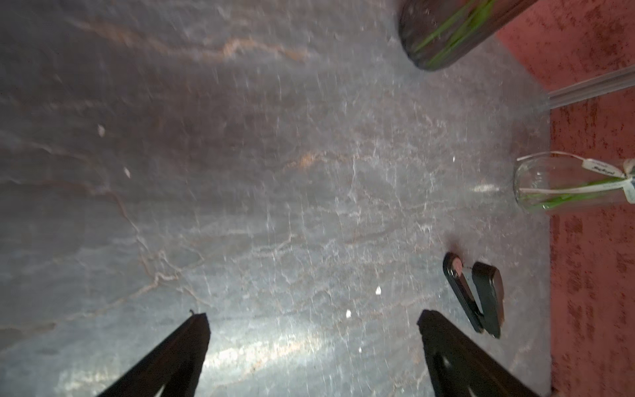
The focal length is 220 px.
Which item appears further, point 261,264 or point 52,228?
point 261,264

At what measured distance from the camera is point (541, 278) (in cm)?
53.2

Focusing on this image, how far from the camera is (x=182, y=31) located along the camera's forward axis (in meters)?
0.175

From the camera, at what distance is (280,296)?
0.206 m

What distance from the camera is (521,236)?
48.3cm

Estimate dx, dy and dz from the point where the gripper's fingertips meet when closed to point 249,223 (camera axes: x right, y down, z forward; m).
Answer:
(-0.057, -0.029, 0.099)

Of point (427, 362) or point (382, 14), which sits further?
point (382, 14)

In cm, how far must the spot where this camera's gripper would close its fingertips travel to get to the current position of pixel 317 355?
16.0

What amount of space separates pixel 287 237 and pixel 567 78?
84.4cm

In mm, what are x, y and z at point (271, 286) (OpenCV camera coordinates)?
(-39, 76, 202)

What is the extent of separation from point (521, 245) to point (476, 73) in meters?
0.354

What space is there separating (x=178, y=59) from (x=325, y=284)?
22.5 centimetres

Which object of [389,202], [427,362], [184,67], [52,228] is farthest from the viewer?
[389,202]

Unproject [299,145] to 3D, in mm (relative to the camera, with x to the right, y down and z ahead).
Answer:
(-15, -48, 222)

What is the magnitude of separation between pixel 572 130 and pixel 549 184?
0.346 m

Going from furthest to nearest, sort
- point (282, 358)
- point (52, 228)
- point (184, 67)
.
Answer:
point (282, 358), point (184, 67), point (52, 228)

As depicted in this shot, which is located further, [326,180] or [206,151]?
[326,180]

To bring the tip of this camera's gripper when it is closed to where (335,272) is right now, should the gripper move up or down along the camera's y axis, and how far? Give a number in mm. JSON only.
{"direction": "down", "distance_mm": 25}

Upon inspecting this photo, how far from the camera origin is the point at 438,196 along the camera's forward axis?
336 mm

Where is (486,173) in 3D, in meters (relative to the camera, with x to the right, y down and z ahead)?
(0.320, -0.042, 0.416)

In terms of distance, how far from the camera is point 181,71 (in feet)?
0.569

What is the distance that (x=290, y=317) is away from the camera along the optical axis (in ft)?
0.688

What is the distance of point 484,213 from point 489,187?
52mm

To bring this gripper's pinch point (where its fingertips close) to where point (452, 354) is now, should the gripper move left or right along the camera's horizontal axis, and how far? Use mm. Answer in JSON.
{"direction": "right", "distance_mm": 46}

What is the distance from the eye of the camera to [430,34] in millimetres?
277

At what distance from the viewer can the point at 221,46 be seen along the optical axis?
18.9 cm

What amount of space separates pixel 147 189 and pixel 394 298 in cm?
27.9
